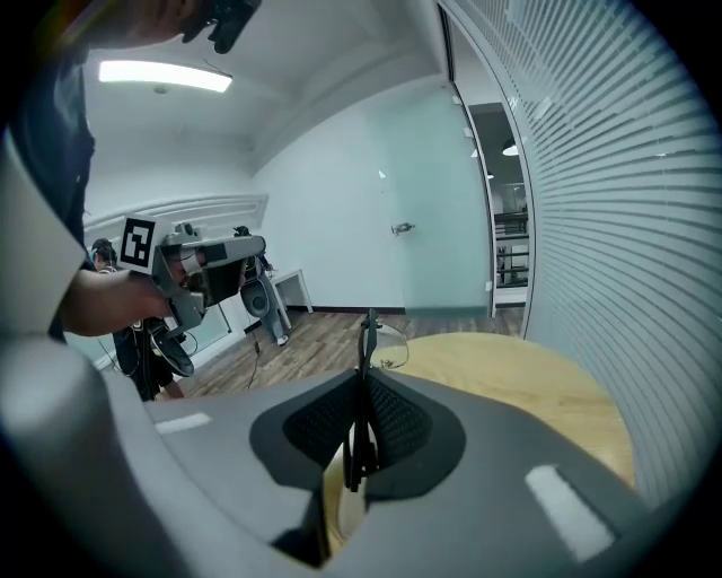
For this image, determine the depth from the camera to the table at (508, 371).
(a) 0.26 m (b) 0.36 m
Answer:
a
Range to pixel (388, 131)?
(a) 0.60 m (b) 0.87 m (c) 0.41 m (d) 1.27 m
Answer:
d
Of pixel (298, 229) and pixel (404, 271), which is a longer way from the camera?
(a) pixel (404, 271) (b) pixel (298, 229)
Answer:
b
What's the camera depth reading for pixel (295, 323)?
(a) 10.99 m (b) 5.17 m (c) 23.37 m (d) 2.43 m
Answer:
d
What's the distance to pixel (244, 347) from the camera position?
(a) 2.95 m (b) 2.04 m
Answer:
b
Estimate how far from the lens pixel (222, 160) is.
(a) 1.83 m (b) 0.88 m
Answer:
a
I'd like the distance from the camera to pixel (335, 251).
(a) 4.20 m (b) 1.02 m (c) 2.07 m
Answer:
c
